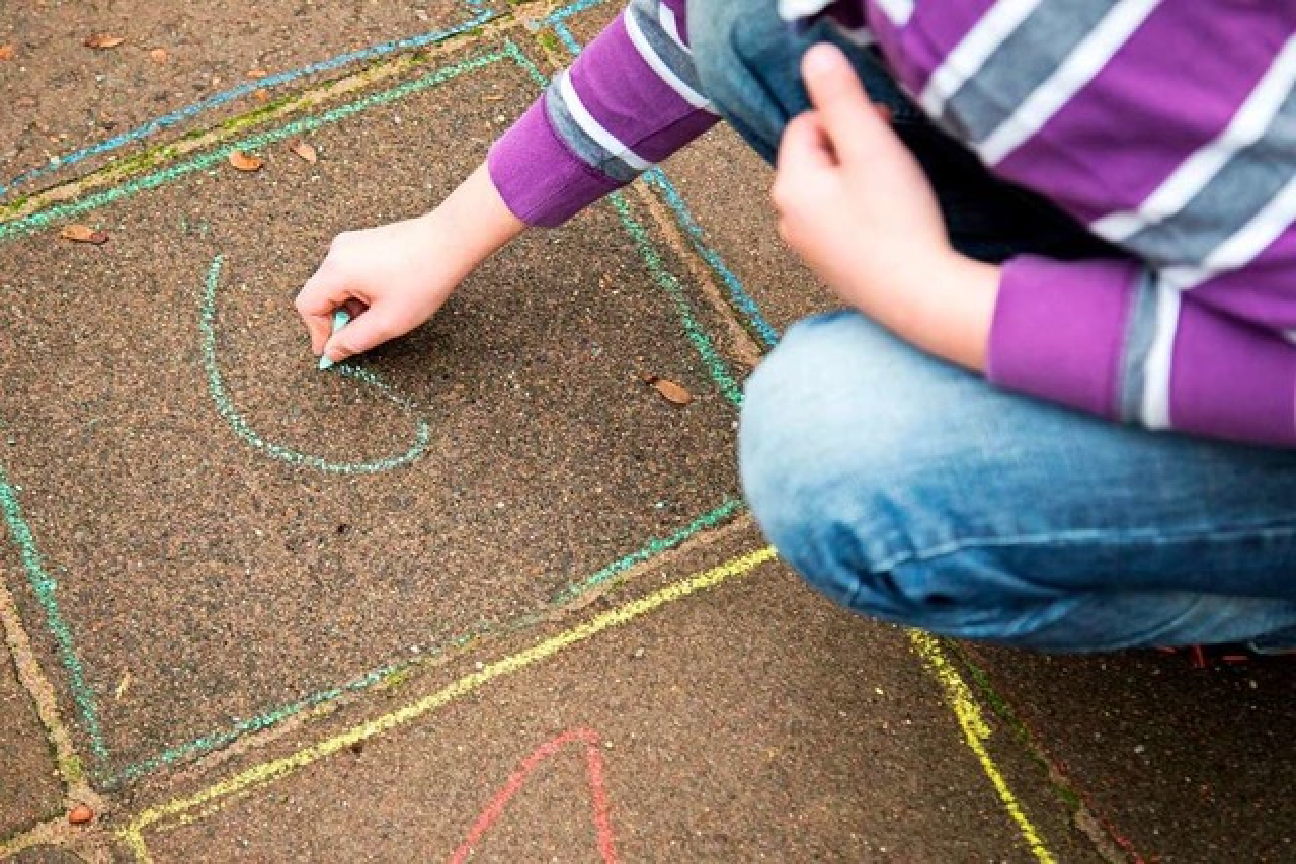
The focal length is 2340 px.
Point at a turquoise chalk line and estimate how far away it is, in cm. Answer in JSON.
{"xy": [432, 650], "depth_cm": 124.0}
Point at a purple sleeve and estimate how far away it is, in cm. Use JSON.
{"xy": [1116, 369], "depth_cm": 95.6}
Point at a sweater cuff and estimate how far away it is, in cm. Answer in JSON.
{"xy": [1062, 330], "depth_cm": 96.4}
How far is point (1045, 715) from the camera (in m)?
1.23
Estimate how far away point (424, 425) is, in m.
1.32
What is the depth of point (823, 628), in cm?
125.5
